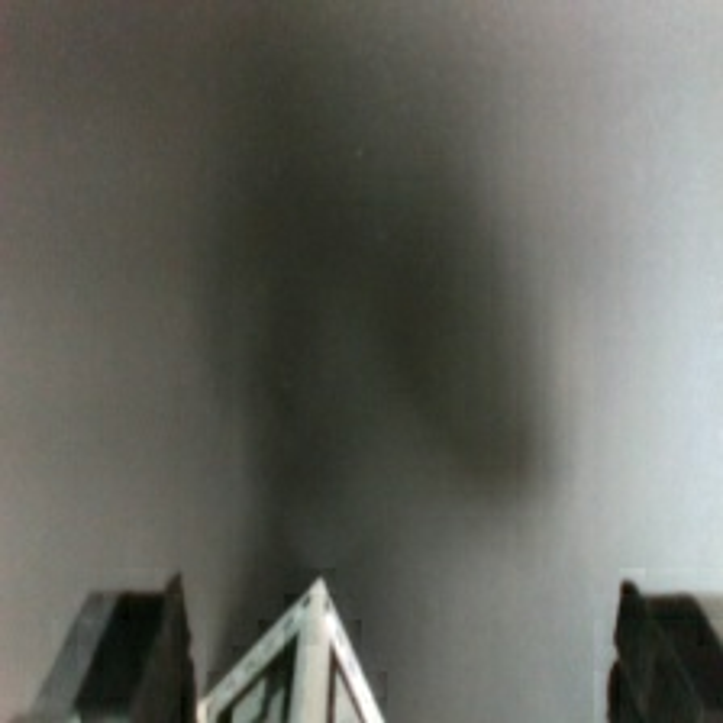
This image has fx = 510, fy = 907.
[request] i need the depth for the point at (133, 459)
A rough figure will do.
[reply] About 0.10 metres.
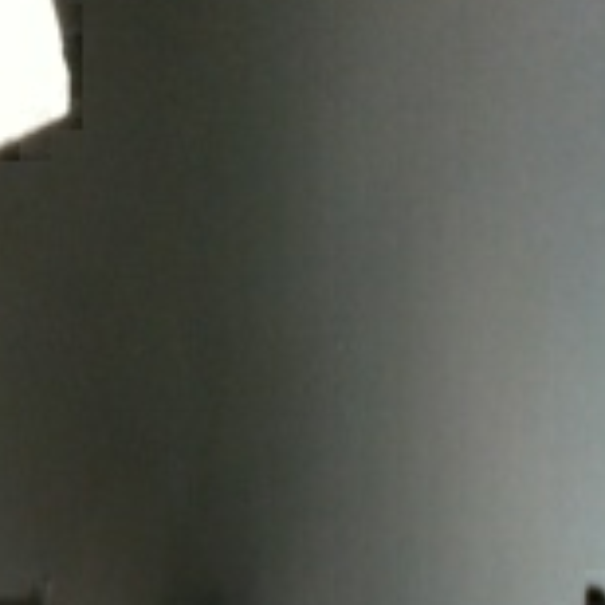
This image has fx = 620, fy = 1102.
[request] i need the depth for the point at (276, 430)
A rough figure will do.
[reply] About 0.13 metres.
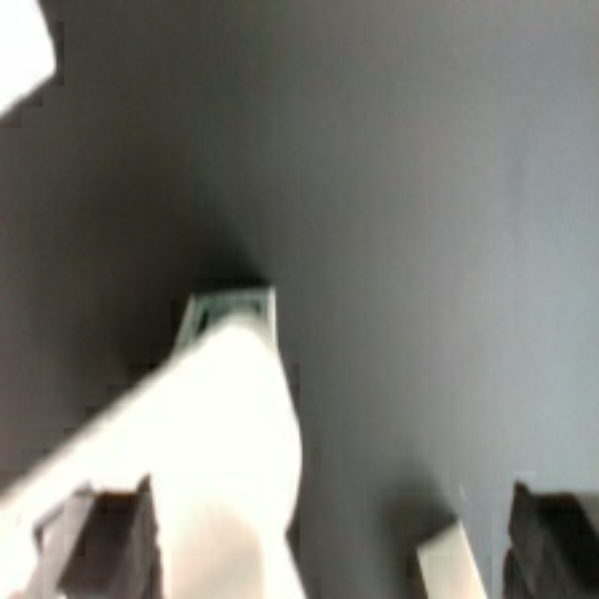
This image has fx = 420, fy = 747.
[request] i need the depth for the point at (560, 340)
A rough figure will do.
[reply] About 0.16 metres.
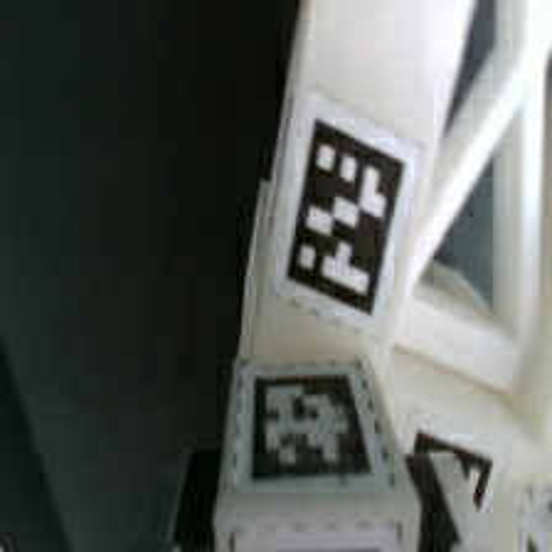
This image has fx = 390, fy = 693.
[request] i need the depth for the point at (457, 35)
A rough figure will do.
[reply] About 0.08 metres.
